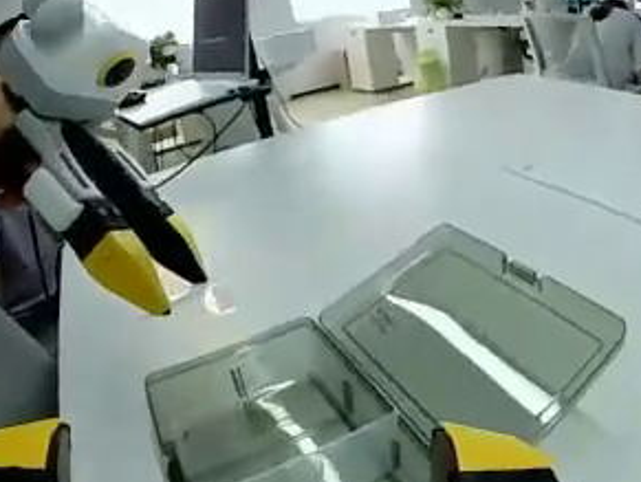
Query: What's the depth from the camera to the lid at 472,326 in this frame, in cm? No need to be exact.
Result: Approximately 27 centimeters.
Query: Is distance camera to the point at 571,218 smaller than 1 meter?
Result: Yes.
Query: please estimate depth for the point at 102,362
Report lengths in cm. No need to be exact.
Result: Approximately 36 centimeters.
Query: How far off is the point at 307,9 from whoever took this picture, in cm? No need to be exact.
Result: Approximately 438 centimeters.
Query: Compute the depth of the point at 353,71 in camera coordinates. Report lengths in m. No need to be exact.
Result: Approximately 4.64 meters.
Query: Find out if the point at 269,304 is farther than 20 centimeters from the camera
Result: Yes.
